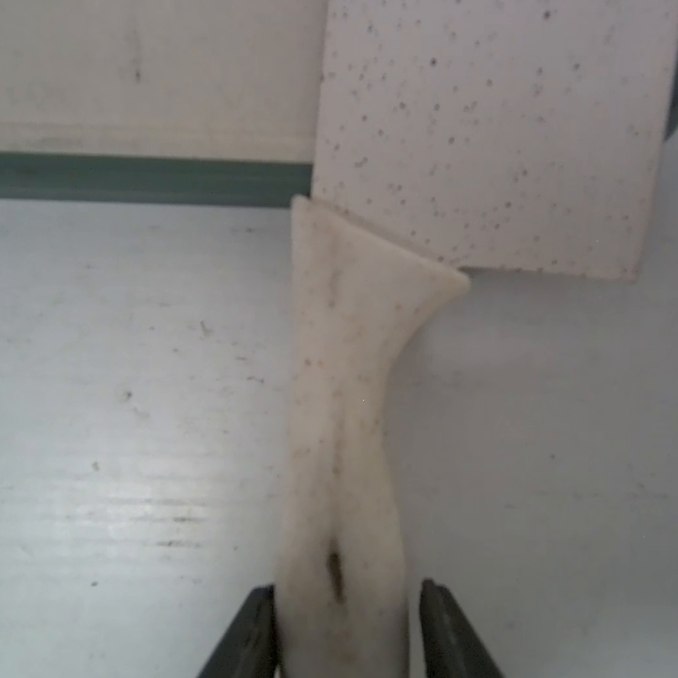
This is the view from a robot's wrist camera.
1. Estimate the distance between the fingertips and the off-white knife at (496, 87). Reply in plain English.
The off-white knife at (496, 87) lies roughly 10.4 cm from the fingertips.
